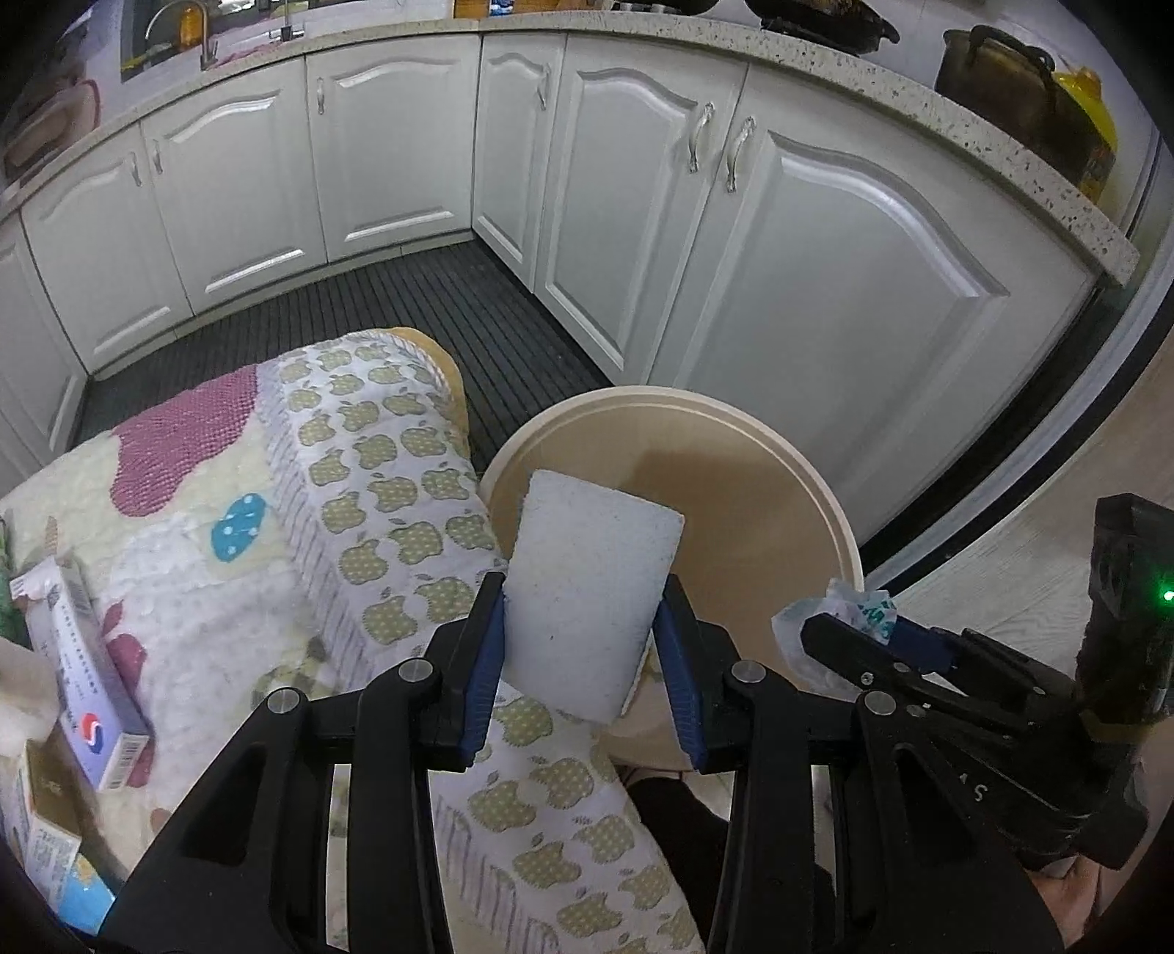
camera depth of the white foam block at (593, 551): 10 cm.
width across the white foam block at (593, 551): 4 cm.
